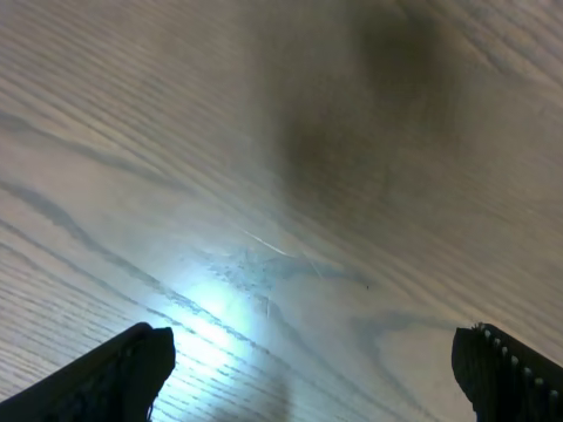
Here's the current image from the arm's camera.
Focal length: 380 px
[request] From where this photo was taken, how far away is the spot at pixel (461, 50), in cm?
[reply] The depth is 27.0 centimeters.
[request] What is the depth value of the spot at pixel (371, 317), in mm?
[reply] 271 millimeters from the camera.
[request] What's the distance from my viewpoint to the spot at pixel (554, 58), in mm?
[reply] The camera is 269 millimeters from the spot at pixel (554, 58).
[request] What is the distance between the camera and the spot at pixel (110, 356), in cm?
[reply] Approximately 7.8 centimeters.
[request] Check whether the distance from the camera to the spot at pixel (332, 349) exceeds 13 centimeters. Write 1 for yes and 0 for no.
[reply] 1
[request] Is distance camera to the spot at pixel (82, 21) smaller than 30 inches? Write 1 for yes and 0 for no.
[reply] 1
